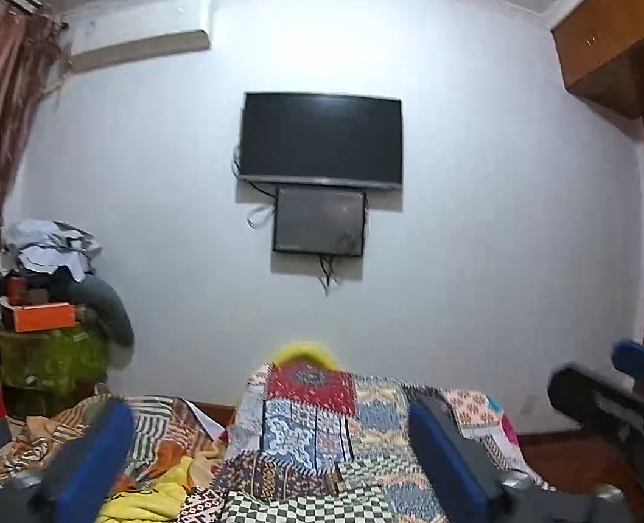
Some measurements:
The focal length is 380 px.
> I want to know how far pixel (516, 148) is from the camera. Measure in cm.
170.6 cm
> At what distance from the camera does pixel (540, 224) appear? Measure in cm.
171.5 cm
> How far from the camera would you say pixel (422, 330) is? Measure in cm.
171.9 cm
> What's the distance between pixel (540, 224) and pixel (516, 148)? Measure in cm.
40.5 cm
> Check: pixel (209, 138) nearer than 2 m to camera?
yes
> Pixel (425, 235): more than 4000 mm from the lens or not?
no
